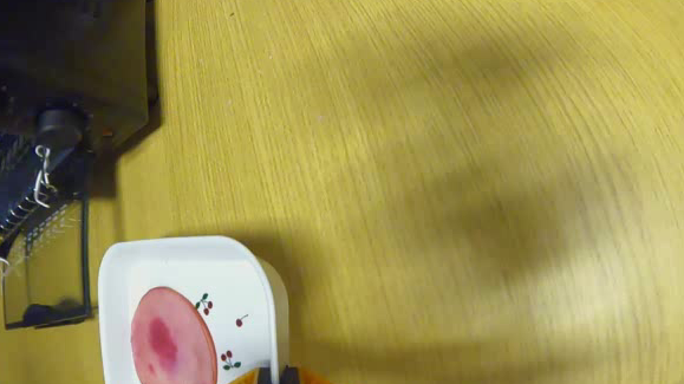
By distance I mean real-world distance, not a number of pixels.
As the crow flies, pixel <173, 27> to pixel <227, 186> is 182mm.
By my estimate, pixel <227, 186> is 235mm from the camera.
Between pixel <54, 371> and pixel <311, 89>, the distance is 462mm.
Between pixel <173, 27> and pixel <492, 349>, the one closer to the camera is pixel <492, 349>.
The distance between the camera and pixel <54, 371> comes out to 321mm.
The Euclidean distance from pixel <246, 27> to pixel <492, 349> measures 272mm.
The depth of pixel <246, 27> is 248mm.
